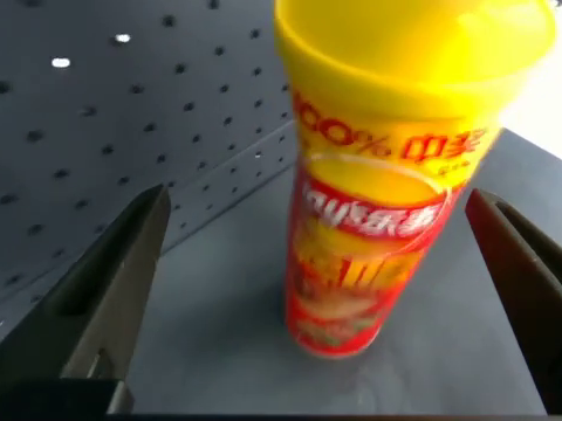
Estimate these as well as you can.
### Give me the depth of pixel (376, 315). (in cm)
18 centimetres

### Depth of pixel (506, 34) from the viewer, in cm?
8 centimetres

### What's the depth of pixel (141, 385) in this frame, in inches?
9 inches

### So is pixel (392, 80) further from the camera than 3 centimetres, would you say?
yes

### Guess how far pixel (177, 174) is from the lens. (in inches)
10 inches

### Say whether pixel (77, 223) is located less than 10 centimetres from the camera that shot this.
no

